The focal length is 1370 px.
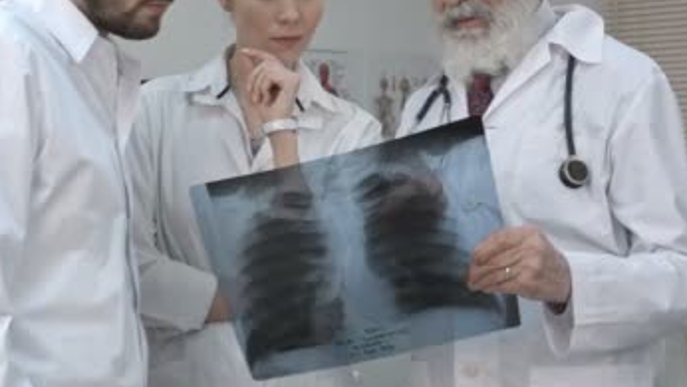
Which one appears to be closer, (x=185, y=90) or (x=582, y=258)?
(x=582, y=258)

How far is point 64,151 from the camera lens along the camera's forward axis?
1.63 m

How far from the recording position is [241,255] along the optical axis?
187 cm

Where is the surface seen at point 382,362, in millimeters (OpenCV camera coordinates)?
(120, 523, 4272)

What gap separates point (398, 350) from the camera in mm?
1886

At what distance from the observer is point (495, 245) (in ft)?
5.83

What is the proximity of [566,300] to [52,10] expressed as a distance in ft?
2.54

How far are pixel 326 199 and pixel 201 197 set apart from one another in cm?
17

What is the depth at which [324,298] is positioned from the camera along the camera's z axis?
6.15ft

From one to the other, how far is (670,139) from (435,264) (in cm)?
39

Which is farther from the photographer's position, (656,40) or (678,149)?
(656,40)

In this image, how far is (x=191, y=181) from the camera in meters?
2.15

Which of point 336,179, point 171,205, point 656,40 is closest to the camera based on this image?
point 336,179

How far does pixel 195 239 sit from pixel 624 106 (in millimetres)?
695

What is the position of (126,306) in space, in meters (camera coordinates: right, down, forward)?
(-0.27, 0.14, 1.69)

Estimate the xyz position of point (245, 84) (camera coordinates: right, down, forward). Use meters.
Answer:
(-0.16, -0.17, 2.17)

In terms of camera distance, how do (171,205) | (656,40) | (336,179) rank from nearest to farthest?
(336,179) < (171,205) < (656,40)

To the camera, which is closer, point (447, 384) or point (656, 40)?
point (447, 384)

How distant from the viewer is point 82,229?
164 cm

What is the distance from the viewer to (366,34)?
446 cm

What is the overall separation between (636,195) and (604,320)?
19cm

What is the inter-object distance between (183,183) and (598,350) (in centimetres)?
70

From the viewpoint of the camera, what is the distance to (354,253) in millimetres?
1861
